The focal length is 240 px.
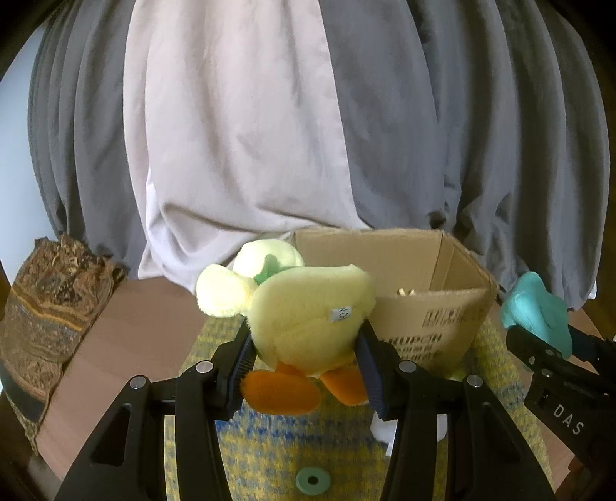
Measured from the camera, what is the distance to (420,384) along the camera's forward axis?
64 mm

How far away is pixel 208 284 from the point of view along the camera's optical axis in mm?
123

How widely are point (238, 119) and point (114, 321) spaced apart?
48.3 cm

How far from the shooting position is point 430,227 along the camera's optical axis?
1.567ft

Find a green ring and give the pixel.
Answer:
(313, 480)

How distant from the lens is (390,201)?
443mm

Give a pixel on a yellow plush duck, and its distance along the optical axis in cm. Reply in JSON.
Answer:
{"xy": [308, 312], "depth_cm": 9.9}

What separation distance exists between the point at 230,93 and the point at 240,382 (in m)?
0.439

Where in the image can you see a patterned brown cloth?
(46, 316)

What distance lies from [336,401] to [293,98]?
1.466 feet

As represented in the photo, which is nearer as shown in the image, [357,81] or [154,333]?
[357,81]

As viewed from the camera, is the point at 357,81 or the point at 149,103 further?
the point at 357,81

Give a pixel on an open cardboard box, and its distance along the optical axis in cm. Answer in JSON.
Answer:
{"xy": [435, 308], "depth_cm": 20.1}

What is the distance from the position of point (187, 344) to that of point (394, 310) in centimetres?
32.3

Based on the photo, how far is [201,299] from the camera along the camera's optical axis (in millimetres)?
120

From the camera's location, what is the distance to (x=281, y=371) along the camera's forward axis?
94mm

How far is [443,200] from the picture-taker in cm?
39.2

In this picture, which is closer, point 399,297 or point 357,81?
point 399,297

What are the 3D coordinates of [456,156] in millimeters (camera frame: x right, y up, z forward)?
(305, 212, 370)

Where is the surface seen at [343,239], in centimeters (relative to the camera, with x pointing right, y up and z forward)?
(5.4, 3.1, 32.9)

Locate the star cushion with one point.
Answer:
(539,312)

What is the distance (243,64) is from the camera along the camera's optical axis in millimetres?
291
